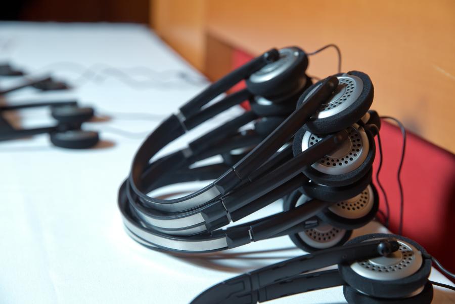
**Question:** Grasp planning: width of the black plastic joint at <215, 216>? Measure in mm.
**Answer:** 15 millimetres

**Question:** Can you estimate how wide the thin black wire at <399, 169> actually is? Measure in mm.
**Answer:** 2 millimetres

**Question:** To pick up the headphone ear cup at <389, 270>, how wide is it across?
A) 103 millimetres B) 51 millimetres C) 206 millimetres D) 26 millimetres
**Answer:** B) 51 millimetres

